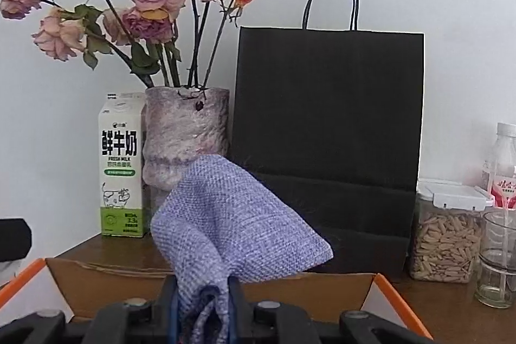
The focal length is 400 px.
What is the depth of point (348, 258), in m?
0.51
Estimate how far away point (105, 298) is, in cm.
37.8
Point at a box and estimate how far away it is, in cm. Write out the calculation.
Position in the image: (120, 120)
Edges: (120, 94), (124, 236)
Span in the image = √((124 − 120)² + (236 − 94)²) = 142 px
Actual span ≈ 23.2 cm
Depth = focal length × actual span / span in the image = 400 × 23.2 / 142 = 65.4 cm
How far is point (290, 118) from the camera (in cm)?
51.6
